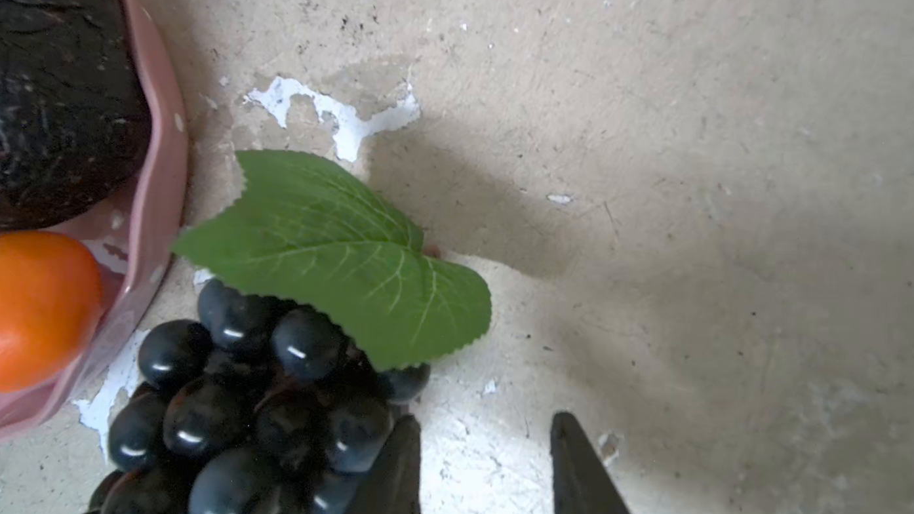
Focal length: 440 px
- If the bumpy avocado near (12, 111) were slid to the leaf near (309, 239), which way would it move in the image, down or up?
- Down.
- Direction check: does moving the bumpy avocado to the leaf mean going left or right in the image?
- Right.
